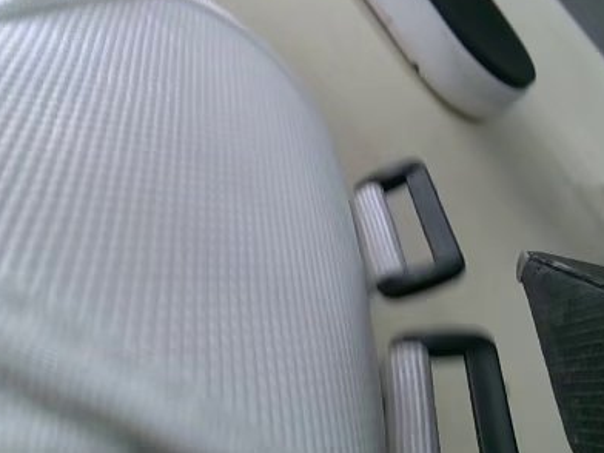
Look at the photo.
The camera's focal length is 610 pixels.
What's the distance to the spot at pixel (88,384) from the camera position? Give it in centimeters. 7.3 centimetres
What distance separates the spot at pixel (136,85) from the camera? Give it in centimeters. 9.0 centimetres
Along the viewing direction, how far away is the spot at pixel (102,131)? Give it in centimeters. 8.0 centimetres
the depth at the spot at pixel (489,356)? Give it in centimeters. 10.7 centimetres
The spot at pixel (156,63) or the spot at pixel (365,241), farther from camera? The spot at pixel (365,241)
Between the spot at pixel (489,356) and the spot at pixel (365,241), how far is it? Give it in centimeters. 3.3 centimetres
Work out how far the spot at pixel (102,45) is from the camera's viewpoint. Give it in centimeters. 9.3 centimetres
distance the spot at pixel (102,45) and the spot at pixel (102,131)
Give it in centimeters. 2.0 centimetres
